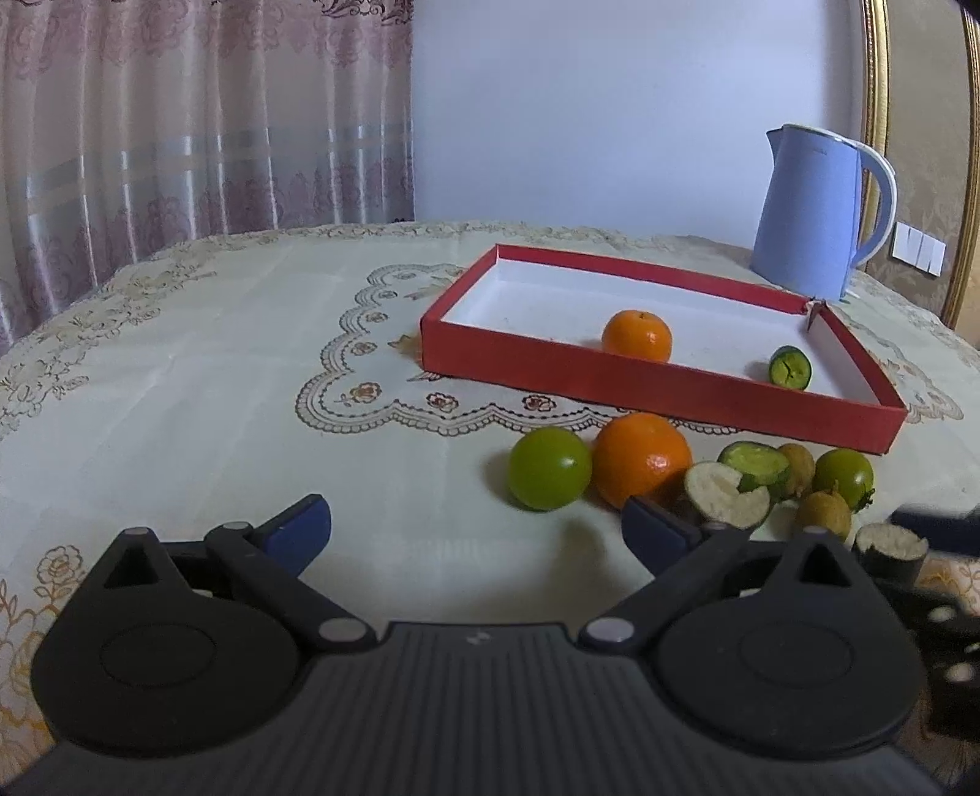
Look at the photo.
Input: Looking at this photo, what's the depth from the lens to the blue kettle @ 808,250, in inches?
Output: 18.2 in
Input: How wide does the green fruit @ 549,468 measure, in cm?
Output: 3.2 cm
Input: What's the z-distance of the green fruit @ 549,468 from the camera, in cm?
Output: 16.8 cm
